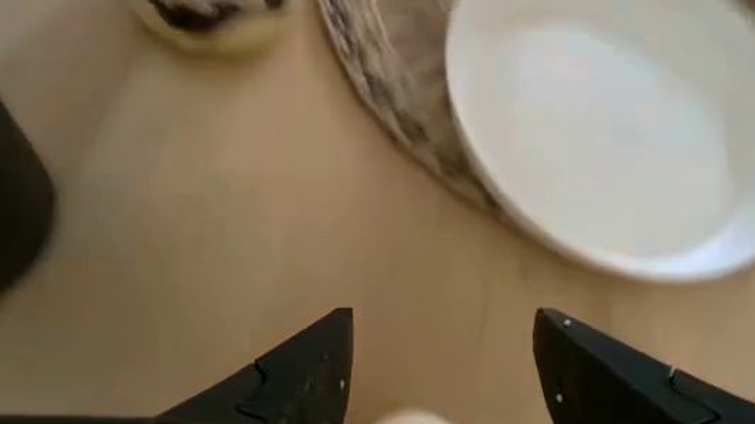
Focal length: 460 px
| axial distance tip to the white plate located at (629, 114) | 6.5 in |
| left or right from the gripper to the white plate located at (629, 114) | right |
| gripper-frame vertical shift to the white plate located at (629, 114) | 1.5 in up |
